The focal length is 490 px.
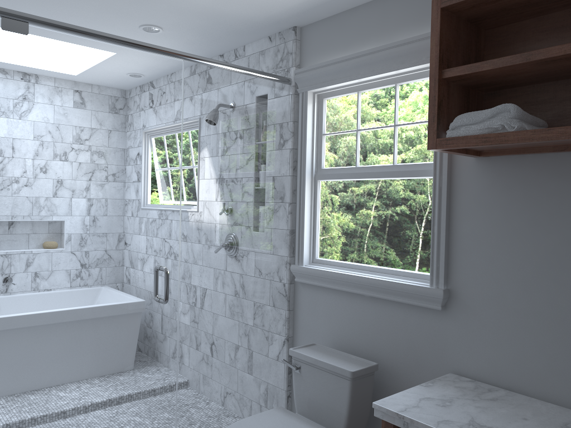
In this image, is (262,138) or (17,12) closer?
(17,12)

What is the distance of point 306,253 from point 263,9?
4.54ft

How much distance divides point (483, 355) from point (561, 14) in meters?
1.37

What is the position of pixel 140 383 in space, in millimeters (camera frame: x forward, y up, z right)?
(4969, -1706, -1460)

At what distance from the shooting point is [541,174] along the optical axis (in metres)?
1.91

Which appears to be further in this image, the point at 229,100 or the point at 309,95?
the point at 229,100

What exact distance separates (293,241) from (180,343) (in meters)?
3.01

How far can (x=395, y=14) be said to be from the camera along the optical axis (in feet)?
7.99

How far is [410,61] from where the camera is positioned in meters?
2.33

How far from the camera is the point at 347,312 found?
2660mm

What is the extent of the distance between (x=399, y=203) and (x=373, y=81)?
1218cm

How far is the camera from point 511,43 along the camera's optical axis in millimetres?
1981

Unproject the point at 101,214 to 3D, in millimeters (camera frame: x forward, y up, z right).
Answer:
(6295, -11, -2339)

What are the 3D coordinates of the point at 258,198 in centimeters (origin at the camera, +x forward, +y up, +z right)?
(612, 20, -33)

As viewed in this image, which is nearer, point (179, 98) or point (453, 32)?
point (453, 32)

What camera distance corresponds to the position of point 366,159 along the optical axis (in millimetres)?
15084

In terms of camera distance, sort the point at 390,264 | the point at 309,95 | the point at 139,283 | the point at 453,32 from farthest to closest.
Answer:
the point at 390,264 > the point at 139,283 > the point at 309,95 > the point at 453,32

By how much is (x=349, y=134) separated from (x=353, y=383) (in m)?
13.6

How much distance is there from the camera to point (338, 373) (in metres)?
2.33

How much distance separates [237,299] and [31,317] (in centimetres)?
203

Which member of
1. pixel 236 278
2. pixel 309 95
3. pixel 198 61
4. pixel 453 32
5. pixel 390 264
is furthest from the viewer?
pixel 390 264

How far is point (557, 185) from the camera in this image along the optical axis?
1862 millimetres

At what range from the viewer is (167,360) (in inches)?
216
